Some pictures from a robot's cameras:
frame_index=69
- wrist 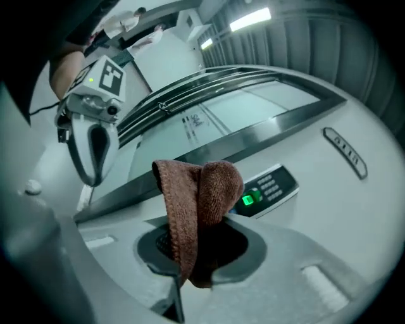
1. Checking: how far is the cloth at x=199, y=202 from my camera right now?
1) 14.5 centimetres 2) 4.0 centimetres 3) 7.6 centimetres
3) 7.6 centimetres
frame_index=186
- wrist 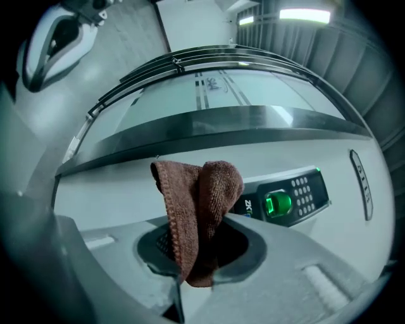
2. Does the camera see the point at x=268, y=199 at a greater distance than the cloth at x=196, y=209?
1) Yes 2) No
1) Yes
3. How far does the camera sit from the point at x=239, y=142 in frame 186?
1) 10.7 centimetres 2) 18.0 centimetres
2) 18.0 centimetres
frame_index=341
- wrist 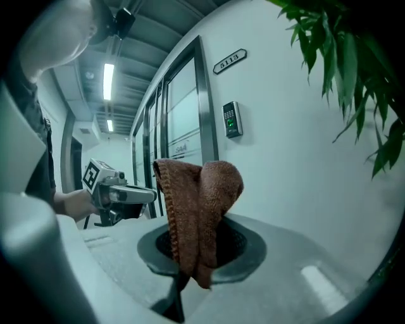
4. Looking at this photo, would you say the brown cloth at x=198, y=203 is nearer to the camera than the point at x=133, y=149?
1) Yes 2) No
1) Yes
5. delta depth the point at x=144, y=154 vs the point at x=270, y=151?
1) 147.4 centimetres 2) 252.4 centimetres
1) 147.4 centimetres
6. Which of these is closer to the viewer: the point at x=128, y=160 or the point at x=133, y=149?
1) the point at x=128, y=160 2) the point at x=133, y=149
2) the point at x=133, y=149
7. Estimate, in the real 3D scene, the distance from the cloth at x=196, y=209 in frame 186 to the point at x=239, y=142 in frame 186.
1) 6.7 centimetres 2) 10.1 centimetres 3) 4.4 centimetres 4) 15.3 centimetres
4) 15.3 centimetres
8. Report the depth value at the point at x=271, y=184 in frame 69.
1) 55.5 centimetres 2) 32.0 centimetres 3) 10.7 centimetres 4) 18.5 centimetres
4) 18.5 centimetres
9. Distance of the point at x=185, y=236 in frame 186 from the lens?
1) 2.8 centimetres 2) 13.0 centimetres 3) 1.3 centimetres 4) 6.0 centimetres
4) 6.0 centimetres
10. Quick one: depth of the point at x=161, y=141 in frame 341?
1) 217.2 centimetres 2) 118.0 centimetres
2) 118.0 centimetres
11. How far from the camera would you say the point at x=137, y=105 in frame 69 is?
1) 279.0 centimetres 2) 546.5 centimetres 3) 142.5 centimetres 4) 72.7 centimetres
1) 279.0 centimetres
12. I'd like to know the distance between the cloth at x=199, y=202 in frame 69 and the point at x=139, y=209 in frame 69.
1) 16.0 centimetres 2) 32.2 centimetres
2) 32.2 centimetres
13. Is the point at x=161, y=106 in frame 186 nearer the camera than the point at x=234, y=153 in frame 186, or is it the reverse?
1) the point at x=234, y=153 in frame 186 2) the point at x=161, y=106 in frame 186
1) the point at x=234, y=153 in frame 186
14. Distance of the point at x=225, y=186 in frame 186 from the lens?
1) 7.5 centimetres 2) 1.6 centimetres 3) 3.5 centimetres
1) 7.5 centimetres
